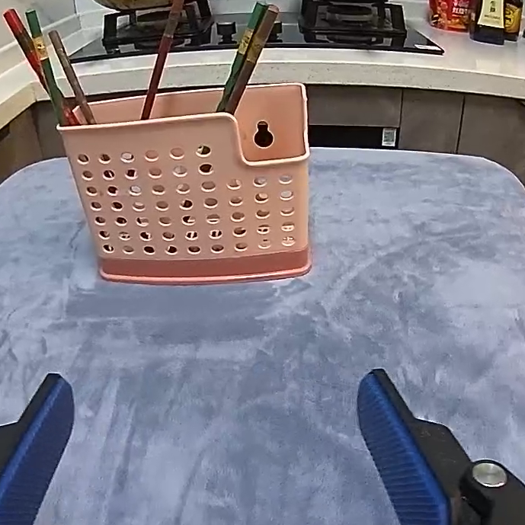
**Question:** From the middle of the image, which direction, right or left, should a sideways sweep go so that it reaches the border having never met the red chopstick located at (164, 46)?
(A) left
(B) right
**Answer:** (B)

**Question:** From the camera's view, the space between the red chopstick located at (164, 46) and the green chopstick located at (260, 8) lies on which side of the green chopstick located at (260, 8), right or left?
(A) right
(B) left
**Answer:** (B)

